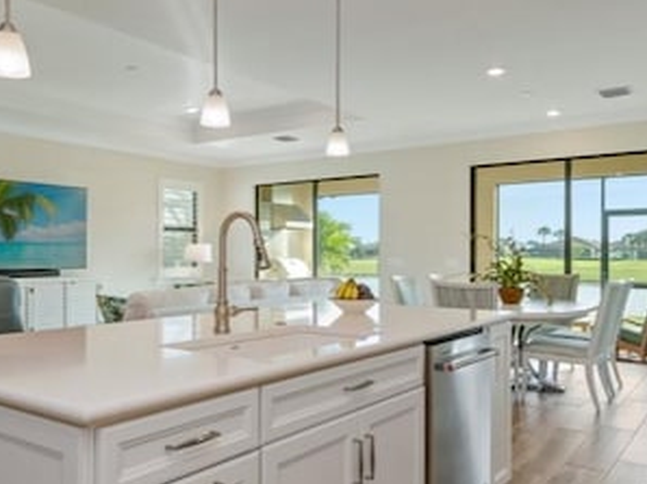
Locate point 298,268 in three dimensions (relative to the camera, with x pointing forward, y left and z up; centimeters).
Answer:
(914, 39, -40)

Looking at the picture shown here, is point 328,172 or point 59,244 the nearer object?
point 59,244

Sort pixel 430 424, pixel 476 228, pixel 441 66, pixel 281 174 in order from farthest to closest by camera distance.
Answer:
1. pixel 281 174
2. pixel 476 228
3. pixel 441 66
4. pixel 430 424

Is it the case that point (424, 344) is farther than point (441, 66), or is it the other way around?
point (441, 66)

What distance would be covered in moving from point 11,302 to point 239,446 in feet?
9.00

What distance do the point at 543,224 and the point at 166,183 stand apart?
16.6 feet

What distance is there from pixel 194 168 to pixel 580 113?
17.5 ft

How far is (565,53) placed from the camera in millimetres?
4577

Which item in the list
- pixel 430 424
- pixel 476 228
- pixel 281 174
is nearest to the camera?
pixel 430 424

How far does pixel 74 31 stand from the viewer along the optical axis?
448cm

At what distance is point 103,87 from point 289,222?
3882mm

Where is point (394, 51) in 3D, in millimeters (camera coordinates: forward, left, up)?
(4507, -505, 1390)

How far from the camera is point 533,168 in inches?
285

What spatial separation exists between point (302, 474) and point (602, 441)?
291 cm

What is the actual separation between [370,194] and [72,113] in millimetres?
4014

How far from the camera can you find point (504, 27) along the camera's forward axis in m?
4.04

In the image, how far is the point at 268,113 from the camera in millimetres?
7346

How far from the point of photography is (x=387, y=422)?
2.00 meters

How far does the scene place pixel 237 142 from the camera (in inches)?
316

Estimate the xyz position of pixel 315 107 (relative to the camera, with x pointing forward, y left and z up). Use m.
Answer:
(6.87, 0.10, 1.50)

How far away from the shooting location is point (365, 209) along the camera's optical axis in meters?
8.71

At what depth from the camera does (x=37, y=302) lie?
6679mm

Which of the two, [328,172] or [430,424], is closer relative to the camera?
[430,424]
